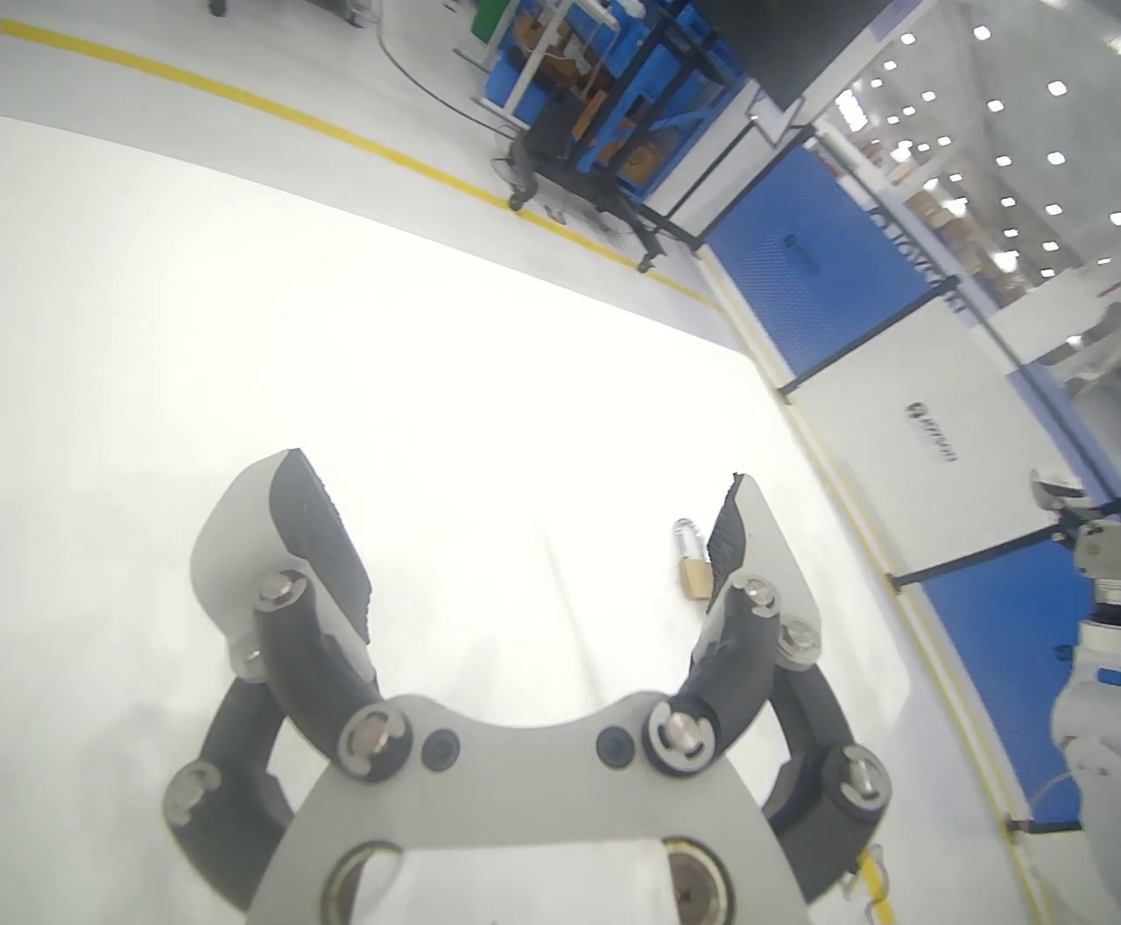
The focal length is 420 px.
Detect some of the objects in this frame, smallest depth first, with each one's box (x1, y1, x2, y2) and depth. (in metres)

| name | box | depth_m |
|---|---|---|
| black monitor screen | [692, 0, 891, 109] | 1.744 |
| black wheeled stand | [507, 0, 723, 272] | 2.226 |
| white partition panel | [794, 299, 1065, 573] | 2.254 |
| blue metal rack | [488, 0, 747, 201] | 2.474 |
| blue partition panel | [708, 146, 929, 375] | 2.685 |
| green bin | [471, 0, 515, 42] | 3.020 |

